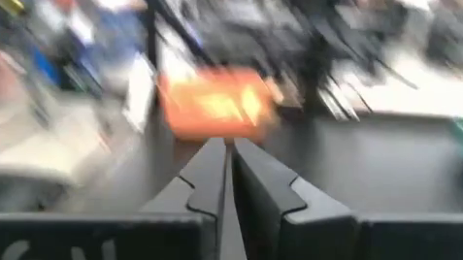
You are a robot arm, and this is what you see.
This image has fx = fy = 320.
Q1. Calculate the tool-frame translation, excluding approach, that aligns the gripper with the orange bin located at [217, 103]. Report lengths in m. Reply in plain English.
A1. The alignment correction needed for the orange bin located at [217, 103] in the tool frame is 0.021 metres to the right and 0.151 metres down.

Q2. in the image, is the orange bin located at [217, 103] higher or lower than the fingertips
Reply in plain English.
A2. In the image, the orange bin located at [217, 103] appears higher than the fingertips.

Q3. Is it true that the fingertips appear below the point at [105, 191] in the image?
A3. No.

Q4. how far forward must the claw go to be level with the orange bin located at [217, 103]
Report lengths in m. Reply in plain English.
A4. Only counting the approach direction, the orange bin located at [217, 103] is forward of the fingertip plane by 0.418 metres.

